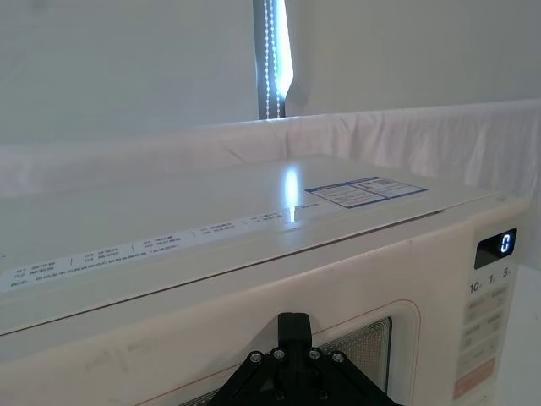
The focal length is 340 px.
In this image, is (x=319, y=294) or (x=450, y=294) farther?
(x=450, y=294)

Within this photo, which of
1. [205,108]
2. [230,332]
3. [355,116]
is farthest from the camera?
[205,108]

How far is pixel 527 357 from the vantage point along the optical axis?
1.411ft

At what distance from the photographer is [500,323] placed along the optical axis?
297 millimetres

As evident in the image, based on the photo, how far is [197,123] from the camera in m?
0.692

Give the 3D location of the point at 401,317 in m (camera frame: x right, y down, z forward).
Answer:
(0.085, 0.076, 0.221)

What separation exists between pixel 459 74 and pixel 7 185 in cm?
102.8

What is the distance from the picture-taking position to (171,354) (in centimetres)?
16.0

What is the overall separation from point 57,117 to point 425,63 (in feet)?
2.807

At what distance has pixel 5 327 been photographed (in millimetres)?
153

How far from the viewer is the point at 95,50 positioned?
57.9cm

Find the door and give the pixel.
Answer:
(169, 347)

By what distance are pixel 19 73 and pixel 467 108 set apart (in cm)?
84.8

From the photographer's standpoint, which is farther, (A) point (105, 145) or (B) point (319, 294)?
(A) point (105, 145)

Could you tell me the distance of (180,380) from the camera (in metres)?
0.163

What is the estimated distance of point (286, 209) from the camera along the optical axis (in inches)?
10.60

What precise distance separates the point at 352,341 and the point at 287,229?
0.264ft

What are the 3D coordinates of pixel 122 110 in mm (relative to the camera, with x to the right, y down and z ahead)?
(-282, -173, 624)
